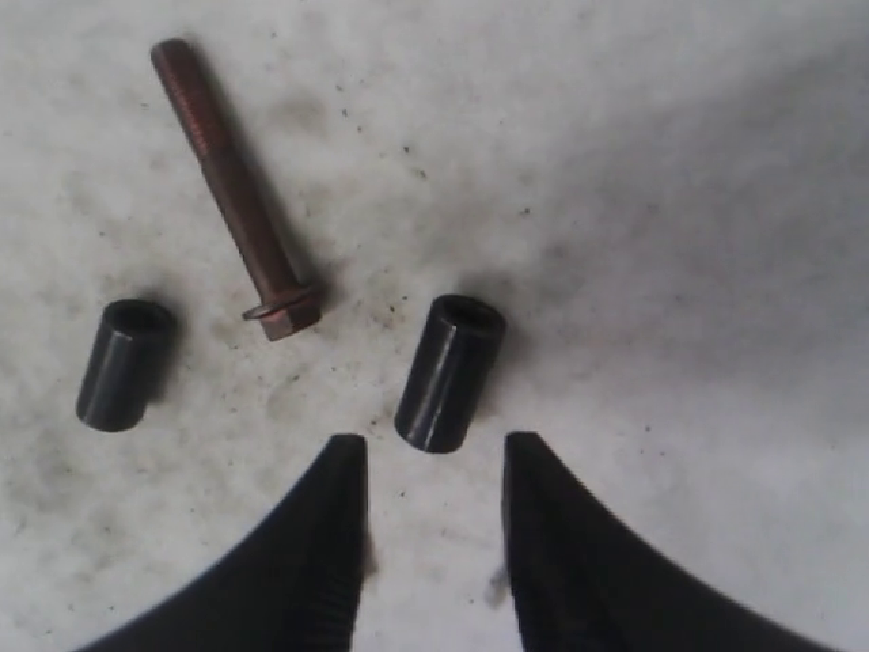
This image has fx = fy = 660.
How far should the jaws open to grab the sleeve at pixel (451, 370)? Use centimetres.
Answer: The breadth of the sleeve at pixel (451, 370) is about 1.7 centimetres.
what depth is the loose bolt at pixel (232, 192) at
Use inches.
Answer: The camera is separated from the loose bolt at pixel (232, 192) by 6.2 inches.
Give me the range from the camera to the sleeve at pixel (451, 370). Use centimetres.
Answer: The estimated depth of the sleeve at pixel (451, 370) from the camera is 14.9 centimetres.
